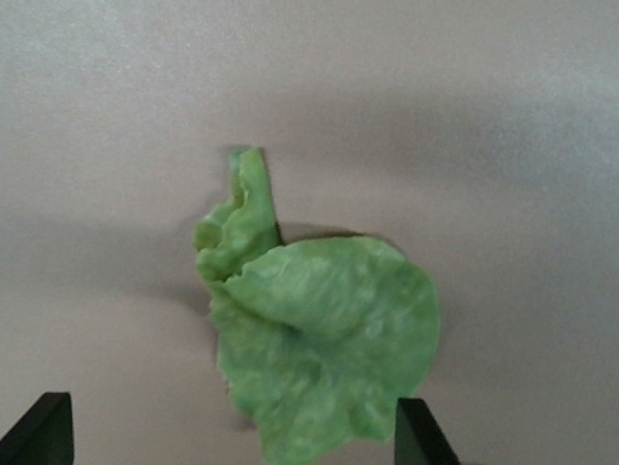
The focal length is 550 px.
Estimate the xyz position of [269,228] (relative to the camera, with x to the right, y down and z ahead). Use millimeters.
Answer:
(-17, -2, 235)

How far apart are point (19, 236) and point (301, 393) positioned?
0.144 meters

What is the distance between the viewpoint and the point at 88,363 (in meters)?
0.254

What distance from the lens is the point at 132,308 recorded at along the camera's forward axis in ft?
0.815

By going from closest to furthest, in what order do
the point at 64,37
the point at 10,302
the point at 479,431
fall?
the point at 64,37 < the point at 10,302 < the point at 479,431

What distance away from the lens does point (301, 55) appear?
0.729 ft

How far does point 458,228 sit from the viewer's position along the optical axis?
0.803ft

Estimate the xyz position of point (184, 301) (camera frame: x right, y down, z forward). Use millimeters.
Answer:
(-57, 31, 249)

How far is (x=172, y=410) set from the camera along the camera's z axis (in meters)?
0.263

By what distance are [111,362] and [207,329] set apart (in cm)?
4.9

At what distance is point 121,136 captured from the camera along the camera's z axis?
22.7 cm

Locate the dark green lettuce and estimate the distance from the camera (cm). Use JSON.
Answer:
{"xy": [323, 345], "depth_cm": 23.8}

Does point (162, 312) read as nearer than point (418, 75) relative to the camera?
No

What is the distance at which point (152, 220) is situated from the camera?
23.8 centimetres

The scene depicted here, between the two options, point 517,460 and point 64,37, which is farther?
point 517,460

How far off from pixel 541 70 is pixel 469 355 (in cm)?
12.9

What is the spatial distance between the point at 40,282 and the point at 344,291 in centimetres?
13.8

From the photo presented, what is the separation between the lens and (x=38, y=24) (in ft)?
0.701
